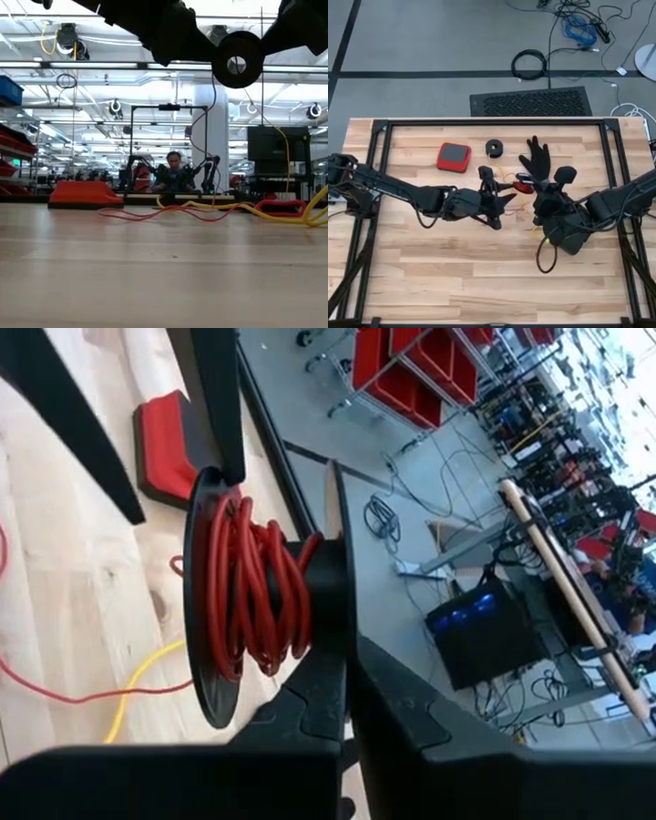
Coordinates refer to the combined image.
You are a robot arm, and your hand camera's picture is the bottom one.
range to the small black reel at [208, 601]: 9.7 centimeters
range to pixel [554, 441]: 473.6 centimeters
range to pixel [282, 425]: 248.4 centimeters
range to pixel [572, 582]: 210.1 centimeters
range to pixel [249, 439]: 57.9 centimeters
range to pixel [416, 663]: 231.0 centimeters
